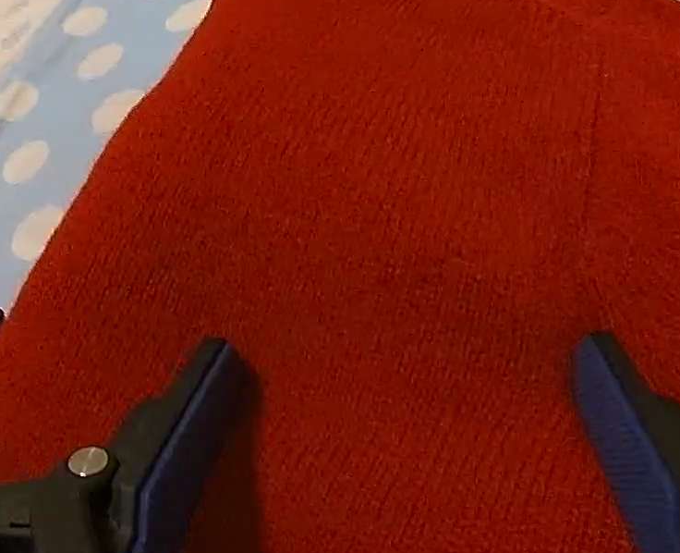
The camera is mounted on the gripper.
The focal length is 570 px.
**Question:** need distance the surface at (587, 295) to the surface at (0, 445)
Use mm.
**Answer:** My estimate is 147 millimeters.

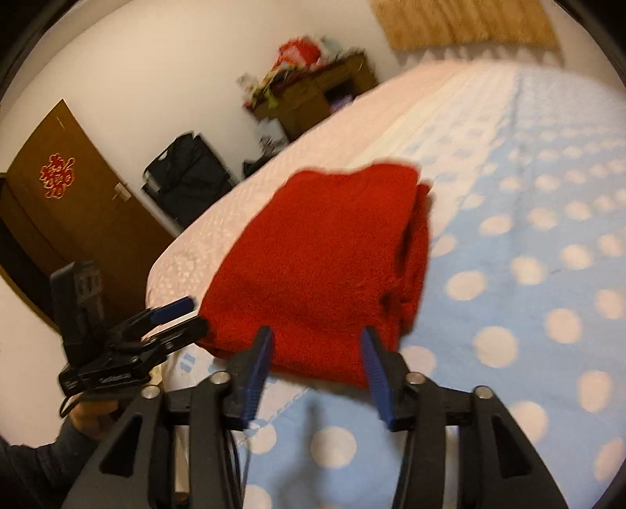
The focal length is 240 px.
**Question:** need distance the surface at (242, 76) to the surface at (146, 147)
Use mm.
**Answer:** My estimate is 960 millimeters.

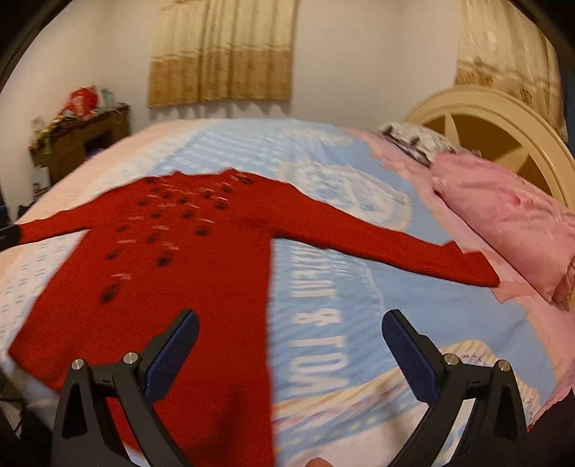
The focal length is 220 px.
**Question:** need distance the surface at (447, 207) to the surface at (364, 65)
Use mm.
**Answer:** My estimate is 2036 millimeters.

